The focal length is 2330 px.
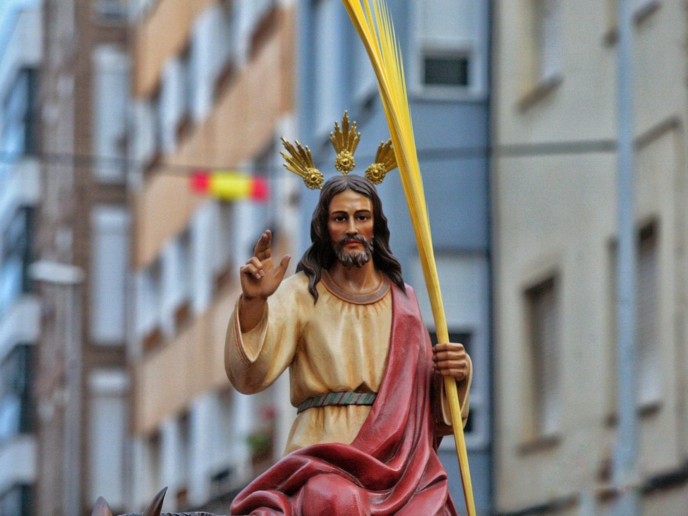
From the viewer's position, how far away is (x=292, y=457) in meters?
9.19

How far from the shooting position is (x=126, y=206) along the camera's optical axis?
144ft

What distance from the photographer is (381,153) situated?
9.73 meters

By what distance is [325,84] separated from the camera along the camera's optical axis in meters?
27.4

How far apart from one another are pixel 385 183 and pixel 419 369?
14443mm

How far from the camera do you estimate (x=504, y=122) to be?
24.7 metres

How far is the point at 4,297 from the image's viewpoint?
45.3 metres

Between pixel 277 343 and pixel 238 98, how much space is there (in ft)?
74.2

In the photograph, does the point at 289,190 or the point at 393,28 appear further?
the point at 289,190

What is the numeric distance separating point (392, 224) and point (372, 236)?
13470mm

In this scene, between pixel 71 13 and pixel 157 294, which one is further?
pixel 71 13

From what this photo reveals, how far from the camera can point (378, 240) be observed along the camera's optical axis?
9634 mm

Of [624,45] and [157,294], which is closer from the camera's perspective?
[624,45]

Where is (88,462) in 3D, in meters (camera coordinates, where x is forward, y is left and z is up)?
(43.38, 4.77, -3.82)

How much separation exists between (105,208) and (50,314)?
224 centimetres

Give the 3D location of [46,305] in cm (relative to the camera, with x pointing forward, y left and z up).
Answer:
(4385, 561, -89)

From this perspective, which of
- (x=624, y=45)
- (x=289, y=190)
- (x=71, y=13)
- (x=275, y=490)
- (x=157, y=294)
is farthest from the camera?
(x=71, y=13)

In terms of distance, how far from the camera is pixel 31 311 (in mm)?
44441

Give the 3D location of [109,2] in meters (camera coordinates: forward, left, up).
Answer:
(44.95, 4.52, 4.94)

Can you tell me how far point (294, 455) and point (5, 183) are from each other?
124 ft

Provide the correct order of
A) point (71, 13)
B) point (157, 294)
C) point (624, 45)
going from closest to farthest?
1. point (624, 45)
2. point (157, 294)
3. point (71, 13)

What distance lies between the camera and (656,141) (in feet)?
70.1

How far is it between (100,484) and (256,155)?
1274cm
